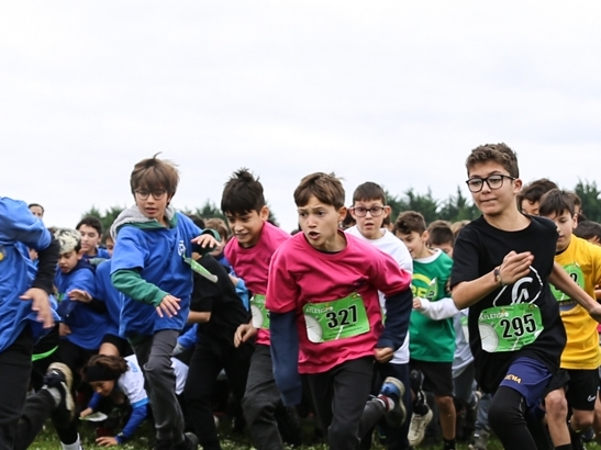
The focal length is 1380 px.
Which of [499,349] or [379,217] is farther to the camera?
[379,217]

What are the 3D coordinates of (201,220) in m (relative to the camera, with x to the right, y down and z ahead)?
(-0.79, -0.04, 11.11)

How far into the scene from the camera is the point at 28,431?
20.8 feet

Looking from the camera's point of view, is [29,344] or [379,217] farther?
[379,217]

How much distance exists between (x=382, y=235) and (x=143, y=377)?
7.16 feet

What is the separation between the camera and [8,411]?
545 cm

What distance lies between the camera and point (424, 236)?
8692 mm

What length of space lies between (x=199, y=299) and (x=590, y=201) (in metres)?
19.2

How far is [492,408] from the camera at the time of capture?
18.3 feet

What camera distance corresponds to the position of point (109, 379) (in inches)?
317

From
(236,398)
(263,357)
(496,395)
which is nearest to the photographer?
(496,395)

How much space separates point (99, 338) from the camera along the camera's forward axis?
901 cm

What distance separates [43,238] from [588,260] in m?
2.78

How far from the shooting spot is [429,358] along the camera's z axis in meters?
7.95

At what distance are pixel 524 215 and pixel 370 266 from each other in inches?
29.4

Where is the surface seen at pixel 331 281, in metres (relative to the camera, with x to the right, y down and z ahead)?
(0.14, 0.25, 6.13)

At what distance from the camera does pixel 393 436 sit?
7.01 m

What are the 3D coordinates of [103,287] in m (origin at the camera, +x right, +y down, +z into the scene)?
(-1.28, 0.41, 9.08)

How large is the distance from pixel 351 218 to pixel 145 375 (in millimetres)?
3694

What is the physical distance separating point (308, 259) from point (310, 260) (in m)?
0.01

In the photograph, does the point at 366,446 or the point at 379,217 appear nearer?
the point at 366,446

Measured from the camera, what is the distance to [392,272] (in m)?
6.25

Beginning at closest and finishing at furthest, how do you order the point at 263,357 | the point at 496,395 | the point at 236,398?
the point at 496,395
the point at 263,357
the point at 236,398
